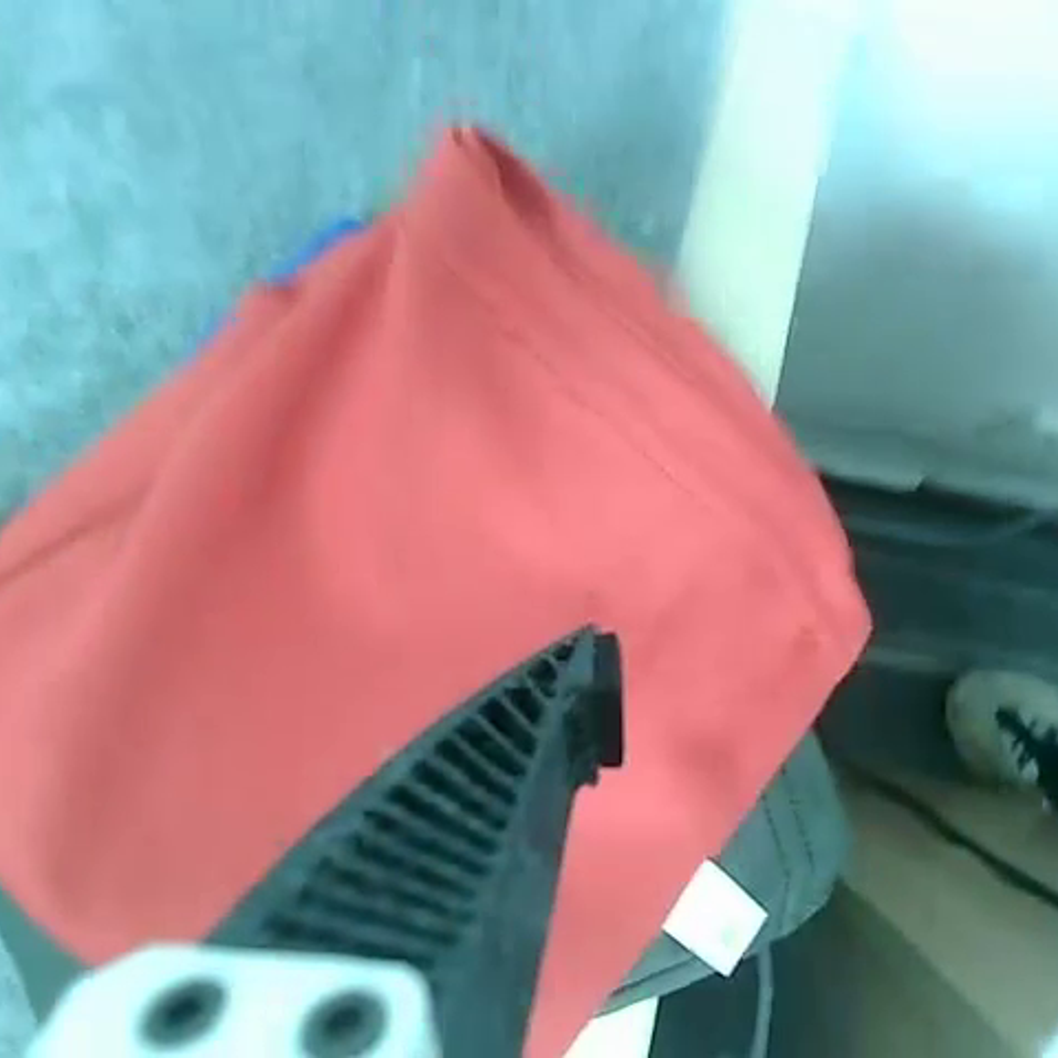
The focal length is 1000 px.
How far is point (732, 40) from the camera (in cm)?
24.5
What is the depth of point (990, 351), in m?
0.510
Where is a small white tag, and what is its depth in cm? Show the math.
Position in the image: (717, 920)
Opposite edges: (692, 950), (740, 887)
Span in the image = √((740 - 692)² + (950 - 887)²) = 79 px
True span ≈ 1.8 cm
Depth = focal length · true span / span in the image = 1000 · 1.8 / 79 = 22.8 cm
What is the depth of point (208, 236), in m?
0.238
